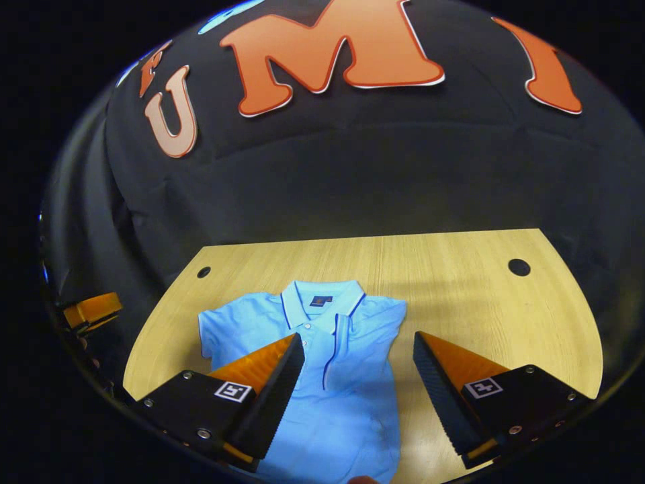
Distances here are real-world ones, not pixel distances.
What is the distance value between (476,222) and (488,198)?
7.7cm

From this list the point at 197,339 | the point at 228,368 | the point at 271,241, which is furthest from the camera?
the point at 271,241

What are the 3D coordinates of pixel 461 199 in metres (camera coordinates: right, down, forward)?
(0.267, -0.097, 0.351)

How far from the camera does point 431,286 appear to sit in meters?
0.335

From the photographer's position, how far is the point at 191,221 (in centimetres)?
63.5

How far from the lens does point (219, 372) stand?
86 millimetres

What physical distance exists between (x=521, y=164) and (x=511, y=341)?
0.346 metres

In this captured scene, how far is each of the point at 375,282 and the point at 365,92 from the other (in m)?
0.372

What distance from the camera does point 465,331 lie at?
9.56 inches

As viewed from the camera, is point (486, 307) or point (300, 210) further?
point (300, 210)

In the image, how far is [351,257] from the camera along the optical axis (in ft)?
1.536

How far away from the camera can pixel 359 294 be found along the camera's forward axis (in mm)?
357

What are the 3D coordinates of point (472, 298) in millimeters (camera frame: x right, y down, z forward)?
(247, 108, 284)

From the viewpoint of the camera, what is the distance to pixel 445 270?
13.95 inches

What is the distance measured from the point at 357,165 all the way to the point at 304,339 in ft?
1.145

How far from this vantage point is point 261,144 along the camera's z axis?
0.367 meters

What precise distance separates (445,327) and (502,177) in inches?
12.61

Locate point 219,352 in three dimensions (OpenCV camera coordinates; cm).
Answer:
(-20.3, 22.9, 32.2)

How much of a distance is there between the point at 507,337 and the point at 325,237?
0.468 metres

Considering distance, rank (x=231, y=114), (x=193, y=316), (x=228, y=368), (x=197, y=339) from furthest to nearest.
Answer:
(x=193, y=316) → (x=197, y=339) → (x=231, y=114) → (x=228, y=368)

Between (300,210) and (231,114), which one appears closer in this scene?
(231,114)

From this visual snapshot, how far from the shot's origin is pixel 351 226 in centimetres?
49.1
